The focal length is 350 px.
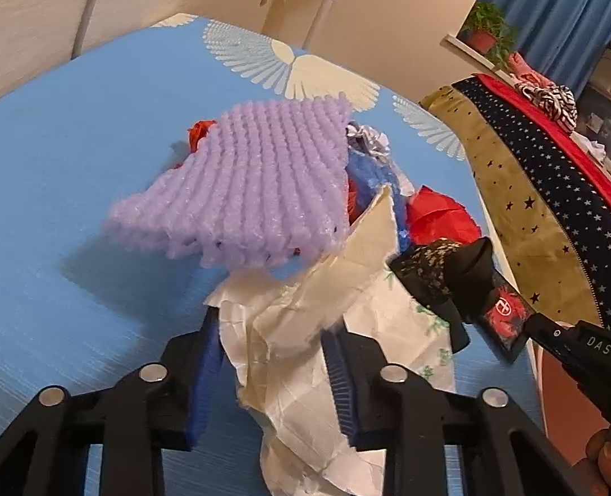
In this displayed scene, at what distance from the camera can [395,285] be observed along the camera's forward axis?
0.146m

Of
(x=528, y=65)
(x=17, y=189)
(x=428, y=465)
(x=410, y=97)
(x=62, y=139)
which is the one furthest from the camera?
(x=528, y=65)

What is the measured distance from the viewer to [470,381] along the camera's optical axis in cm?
19.2

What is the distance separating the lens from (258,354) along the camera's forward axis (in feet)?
0.354

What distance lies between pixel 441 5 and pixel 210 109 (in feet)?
4.704

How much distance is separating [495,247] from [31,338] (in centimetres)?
37.7

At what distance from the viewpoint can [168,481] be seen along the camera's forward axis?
0.099 m

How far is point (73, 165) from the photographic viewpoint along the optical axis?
0.170 meters

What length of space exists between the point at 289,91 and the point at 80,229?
302mm

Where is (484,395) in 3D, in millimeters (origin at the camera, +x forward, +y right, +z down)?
(71, 44, 36)

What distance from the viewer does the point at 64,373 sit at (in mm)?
106

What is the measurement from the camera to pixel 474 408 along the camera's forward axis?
72 mm

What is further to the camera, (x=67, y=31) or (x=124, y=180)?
(x=67, y=31)

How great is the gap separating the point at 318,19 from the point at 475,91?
623 millimetres

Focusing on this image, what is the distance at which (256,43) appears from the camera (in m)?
0.426

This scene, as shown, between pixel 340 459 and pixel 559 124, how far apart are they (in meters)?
1.100

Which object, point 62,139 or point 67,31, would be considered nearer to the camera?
point 62,139

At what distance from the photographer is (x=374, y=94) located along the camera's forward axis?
18.39 inches

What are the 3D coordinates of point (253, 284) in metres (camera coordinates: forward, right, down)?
(0.113, -0.017, 0.012)

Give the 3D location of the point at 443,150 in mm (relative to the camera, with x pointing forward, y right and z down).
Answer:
(420, 184, -125)

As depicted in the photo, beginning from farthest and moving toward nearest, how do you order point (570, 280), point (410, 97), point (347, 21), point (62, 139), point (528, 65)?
point (528, 65)
point (410, 97)
point (347, 21)
point (570, 280)
point (62, 139)

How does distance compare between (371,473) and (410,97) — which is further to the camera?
(410,97)

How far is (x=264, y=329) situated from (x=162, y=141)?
17.5cm
